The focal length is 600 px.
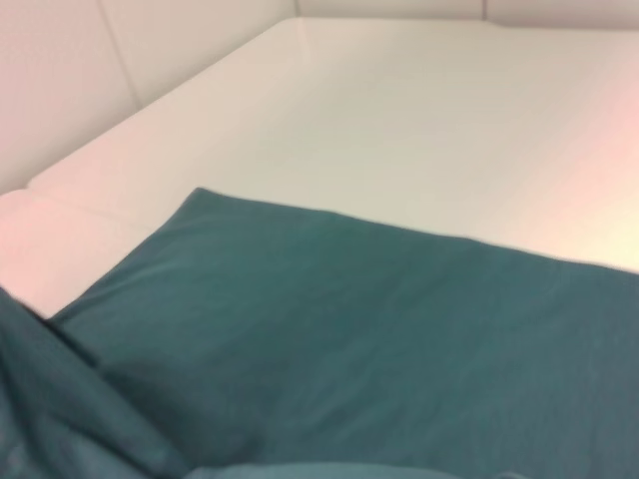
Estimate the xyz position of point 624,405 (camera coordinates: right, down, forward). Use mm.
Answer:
(182, 100, 372)

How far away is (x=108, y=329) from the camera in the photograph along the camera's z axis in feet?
1.74

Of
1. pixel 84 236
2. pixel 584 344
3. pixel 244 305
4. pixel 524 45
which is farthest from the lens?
pixel 524 45

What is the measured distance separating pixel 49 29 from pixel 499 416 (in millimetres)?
674

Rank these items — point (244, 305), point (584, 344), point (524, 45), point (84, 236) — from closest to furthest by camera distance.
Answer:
point (584, 344) → point (244, 305) → point (84, 236) → point (524, 45)

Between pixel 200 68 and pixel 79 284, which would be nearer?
pixel 79 284

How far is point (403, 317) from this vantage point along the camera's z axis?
46.5 cm

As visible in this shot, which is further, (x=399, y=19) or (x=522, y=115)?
(x=399, y=19)

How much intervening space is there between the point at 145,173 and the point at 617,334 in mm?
548

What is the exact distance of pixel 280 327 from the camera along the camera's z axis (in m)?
0.48

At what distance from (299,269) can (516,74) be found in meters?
0.40

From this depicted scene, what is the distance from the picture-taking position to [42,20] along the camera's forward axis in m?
0.73

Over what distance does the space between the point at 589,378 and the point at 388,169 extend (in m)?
0.31

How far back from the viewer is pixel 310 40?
38.40 inches

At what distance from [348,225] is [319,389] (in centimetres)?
19.1

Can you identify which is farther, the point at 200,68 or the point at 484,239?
the point at 200,68

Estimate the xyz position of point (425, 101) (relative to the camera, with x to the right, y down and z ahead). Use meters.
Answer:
(0.121, -0.170, 0.736)

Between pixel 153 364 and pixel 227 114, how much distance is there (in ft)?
1.43

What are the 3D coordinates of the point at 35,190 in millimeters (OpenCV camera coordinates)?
(-359, -63, 753)

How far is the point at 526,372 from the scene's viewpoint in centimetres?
40.4

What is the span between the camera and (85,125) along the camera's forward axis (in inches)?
32.20

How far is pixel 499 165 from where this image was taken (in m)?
0.60

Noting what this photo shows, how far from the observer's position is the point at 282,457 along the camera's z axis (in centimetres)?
39.0
